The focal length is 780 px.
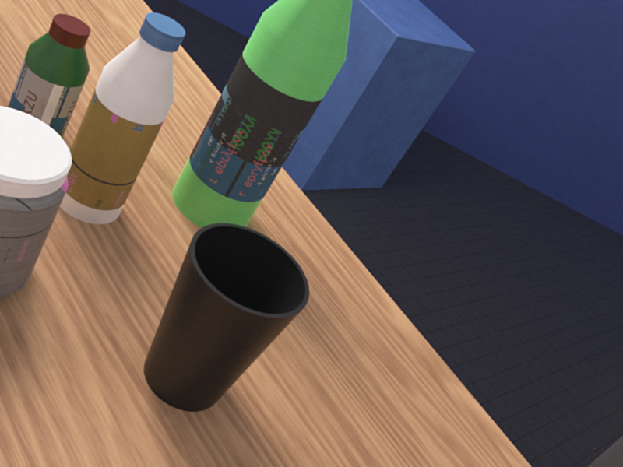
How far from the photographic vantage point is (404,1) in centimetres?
227.0

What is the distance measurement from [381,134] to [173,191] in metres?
1.618

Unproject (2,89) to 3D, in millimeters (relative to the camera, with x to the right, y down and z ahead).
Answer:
(-277, -129, 702)

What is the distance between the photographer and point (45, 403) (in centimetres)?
47.8

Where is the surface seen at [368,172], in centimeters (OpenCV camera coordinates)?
(17.5, -18.7, 239.0)

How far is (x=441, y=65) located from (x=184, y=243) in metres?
1.672

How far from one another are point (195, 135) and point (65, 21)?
0.690ft

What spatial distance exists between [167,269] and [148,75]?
0.519ft

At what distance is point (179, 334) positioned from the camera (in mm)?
490

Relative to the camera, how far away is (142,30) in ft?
1.811

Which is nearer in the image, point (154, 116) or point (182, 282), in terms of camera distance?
point (182, 282)

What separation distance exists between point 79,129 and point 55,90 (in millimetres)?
61

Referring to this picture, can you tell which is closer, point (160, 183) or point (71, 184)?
point (71, 184)

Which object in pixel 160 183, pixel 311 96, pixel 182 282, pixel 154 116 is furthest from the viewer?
pixel 160 183

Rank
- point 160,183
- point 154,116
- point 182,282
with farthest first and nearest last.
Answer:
1. point 160,183
2. point 154,116
3. point 182,282

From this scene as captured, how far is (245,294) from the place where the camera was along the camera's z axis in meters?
0.545

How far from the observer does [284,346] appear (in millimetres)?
628

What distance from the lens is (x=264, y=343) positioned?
492 millimetres

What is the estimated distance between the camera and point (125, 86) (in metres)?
0.559

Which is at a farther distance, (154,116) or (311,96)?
(311,96)

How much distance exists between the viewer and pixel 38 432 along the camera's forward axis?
46.1 centimetres

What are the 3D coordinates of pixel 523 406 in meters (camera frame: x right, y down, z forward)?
(0.536, 0.437, 1.975)

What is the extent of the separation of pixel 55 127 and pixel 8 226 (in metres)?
0.210
